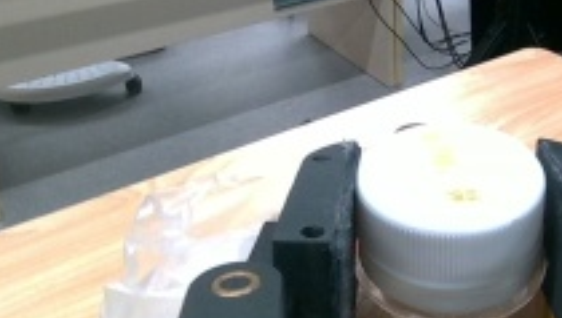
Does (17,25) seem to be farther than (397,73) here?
No

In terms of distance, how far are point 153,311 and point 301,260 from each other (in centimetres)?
24.9

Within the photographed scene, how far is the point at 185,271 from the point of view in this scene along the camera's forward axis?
33.4 cm

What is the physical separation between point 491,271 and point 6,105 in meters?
2.181

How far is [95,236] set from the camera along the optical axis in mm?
494

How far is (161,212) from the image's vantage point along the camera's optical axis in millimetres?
368

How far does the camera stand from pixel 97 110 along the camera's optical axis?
1963 millimetres

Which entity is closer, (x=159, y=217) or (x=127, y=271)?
(x=127, y=271)

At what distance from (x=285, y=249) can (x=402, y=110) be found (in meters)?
0.546

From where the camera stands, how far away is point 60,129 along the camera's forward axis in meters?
1.885

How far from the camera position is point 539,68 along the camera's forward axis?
642 mm

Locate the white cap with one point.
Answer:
(450, 199)

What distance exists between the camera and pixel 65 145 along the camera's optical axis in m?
1.804

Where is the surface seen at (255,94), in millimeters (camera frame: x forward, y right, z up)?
(1923, -73, 208)

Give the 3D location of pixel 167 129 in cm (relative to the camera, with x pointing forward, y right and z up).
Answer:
(180.9, -32.4, 8.8)

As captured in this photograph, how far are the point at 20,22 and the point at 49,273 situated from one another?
3.450 ft

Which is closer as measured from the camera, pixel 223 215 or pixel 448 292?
pixel 448 292

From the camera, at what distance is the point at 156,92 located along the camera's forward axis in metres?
2.022
